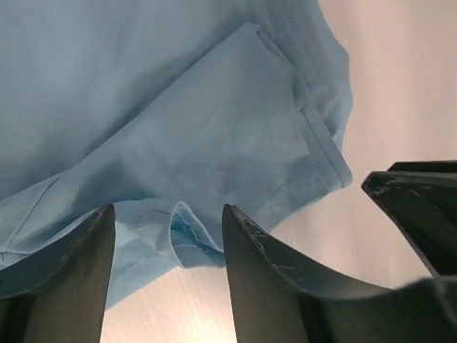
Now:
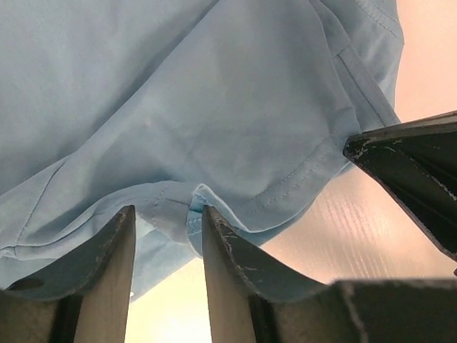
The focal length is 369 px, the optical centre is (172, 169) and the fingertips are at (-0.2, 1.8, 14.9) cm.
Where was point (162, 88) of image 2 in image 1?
[153, 122]
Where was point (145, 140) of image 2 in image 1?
[133, 164]
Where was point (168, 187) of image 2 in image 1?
[153, 202]
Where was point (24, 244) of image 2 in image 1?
[13, 251]
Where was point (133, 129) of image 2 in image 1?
[124, 154]
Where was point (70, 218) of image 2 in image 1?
[57, 229]
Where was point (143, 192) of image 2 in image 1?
[128, 206]
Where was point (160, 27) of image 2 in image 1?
[156, 68]
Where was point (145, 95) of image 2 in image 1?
[137, 125]
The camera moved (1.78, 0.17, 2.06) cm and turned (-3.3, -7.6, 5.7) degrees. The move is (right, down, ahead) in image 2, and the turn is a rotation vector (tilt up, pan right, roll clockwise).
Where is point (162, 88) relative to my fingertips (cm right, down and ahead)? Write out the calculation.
In image 1: (153, 122)
Lens distortion: small
Without the rotation = (153, 122) rotated by (3.3, 7.6, -5.7) degrees = (196, 100)
Shift in x = 196 - 162 = 34 px
Pixels from centre = 196 - 172 = 24 px
Depth = (focal length × move right - pixels from centre × move ahead) / shift = (369 × 1.78 - 24 × 2.06) / 34 = (656.82 - 49.44) / 34 = 607.38 / 34 = 17.9 cm
Right of the camera = (x - centre x) × depth / focal length = (162 - 172) × 17.9 / 369 = -0.5 cm
Down from the camera = (y - centre y) × depth / focal length = (88 - 169) × 17.9 / 369 = -3.9 cm
Offset = (right, down, depth) - fingertips = (-0.5, -3.9, 17.9) - (-0.2, 1.8, 14.9) = (-0.3, -5.7, 3.0) cm
Would the fingertips close on that exact spot? no
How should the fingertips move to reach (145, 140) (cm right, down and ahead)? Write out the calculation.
In image 1: (133, 164)
Lens distortion: small
Without the rotation = (133, 164) rotated by (3.3, 7.6, -5.7) degrees = (181, 144)
Shift in x = 181 - 145 = 36 px
Pixels from centre = 181 - 172 = 9 px
Depth = (focal length × move right - pixels from centre × move ahead) / shift = (369 × 1.78 - 9 × 2.06) / 36 = (656.82 - 18.54) / 36 = 638.28 / 36 = 17.7 cm
Right of the camera = (x - centre x) × depth / focal length = (145 - 172) × 17.7 / 369 = -1.3 cm
Down from the camera = (y - centre y) × depth / focal length = (140 - 169) × 17.7 / 369 = -1.4 cm
Offset = (right, down, depth) - fingertips = (-1.3, -1.4, 17.7) - (-0.2, 1.8, 14.9) = (-1.1, -3.2, 2.8) cm
Would the fingertips close on that exact spot? no
